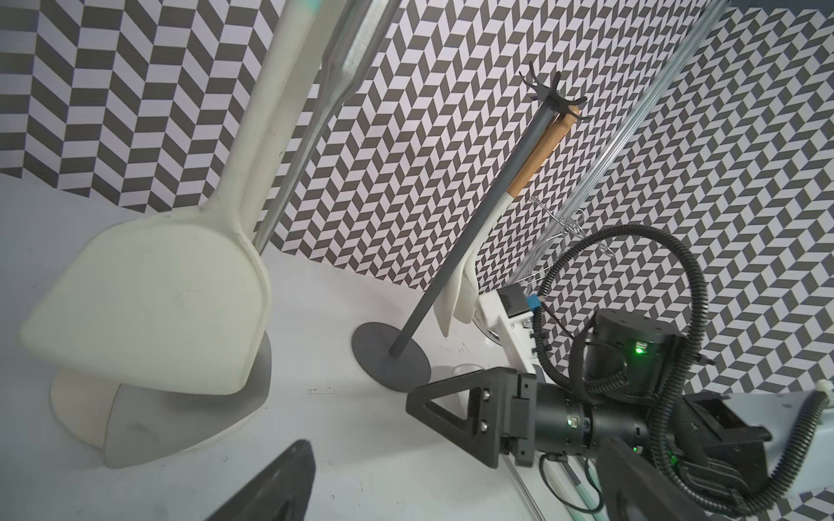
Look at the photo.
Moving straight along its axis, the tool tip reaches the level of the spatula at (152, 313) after 8.4 centimetres.
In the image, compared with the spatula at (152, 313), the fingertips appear lower.
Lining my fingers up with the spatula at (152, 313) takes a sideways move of 17.3 centimetres to the left.
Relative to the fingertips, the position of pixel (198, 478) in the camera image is lower.
